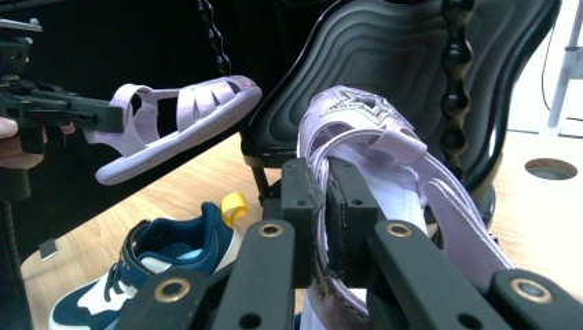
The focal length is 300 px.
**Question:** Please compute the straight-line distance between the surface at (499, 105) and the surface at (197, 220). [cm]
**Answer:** 29.5 cm

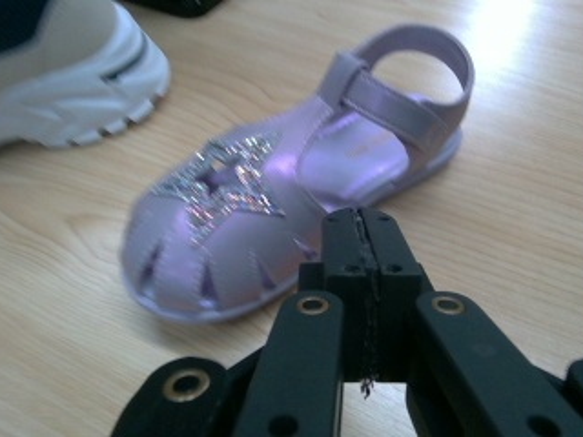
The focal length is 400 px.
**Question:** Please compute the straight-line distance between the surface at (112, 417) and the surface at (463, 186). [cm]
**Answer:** 18.4 cm

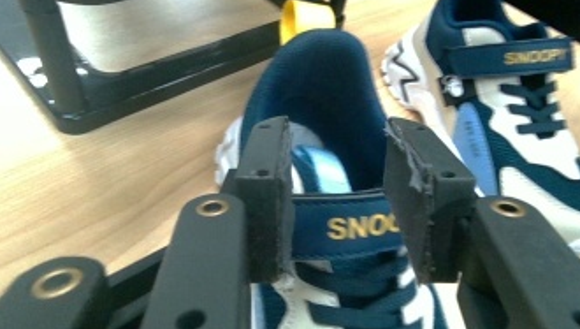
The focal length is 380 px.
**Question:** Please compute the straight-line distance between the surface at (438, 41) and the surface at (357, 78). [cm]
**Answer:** 12.5 cm

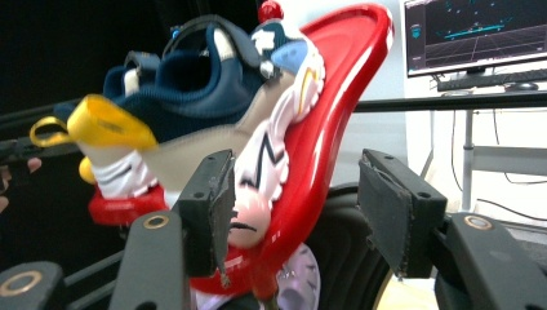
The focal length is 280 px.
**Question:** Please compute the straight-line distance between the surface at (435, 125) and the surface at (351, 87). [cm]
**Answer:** 212.9 cm

